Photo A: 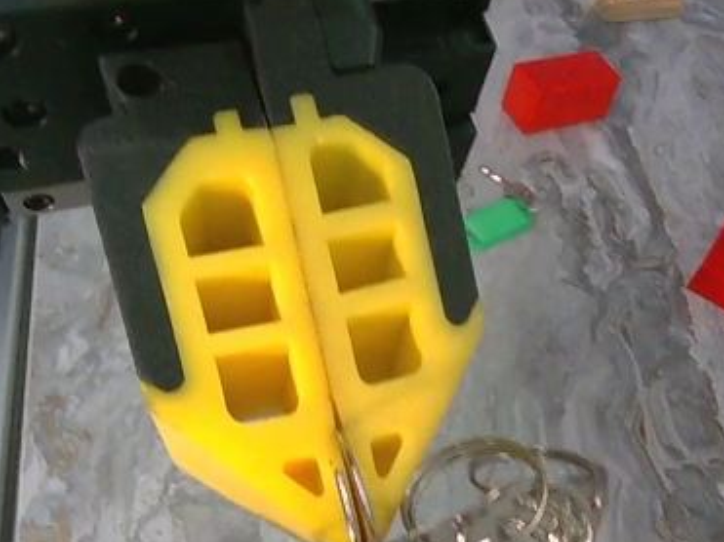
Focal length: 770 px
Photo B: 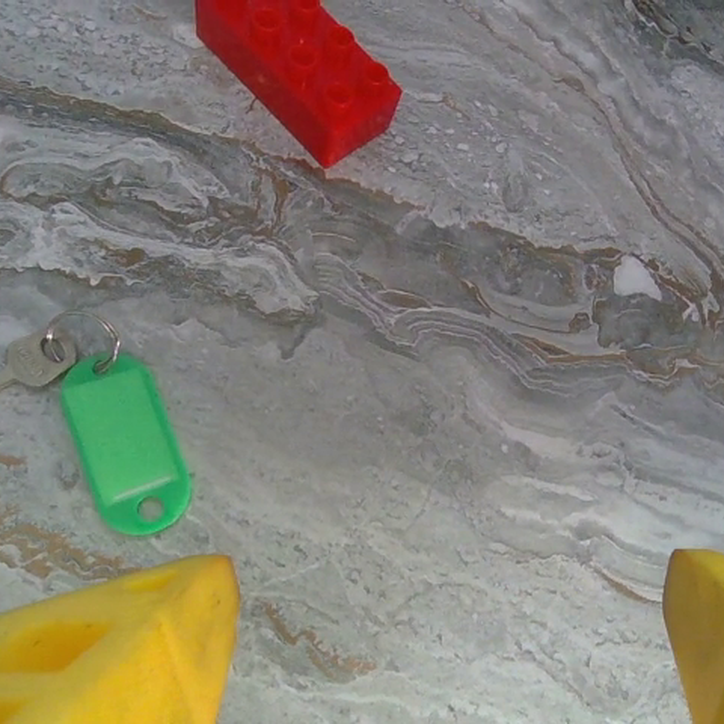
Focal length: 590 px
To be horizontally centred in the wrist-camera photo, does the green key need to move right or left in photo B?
Right.
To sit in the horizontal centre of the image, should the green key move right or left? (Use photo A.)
Left.
